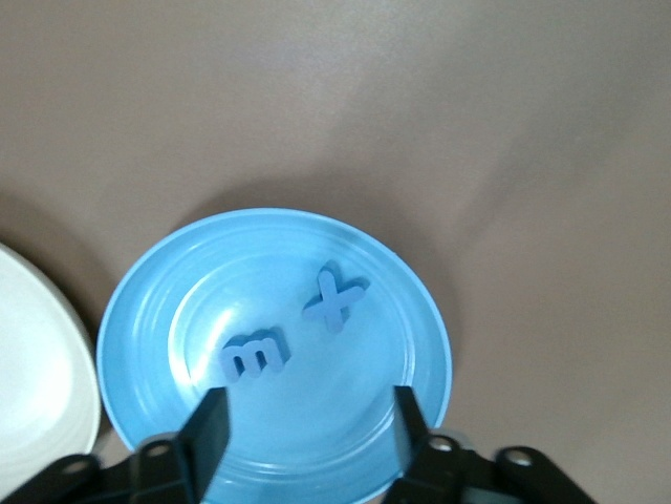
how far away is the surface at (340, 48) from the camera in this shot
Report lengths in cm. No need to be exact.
21cm.
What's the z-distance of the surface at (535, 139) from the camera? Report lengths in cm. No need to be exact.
22cm.
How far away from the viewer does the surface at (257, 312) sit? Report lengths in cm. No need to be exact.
24cm.
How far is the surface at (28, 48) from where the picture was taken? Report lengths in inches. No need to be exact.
8in.
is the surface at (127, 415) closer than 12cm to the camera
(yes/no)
No.
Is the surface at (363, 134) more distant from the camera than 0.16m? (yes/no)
Yes.
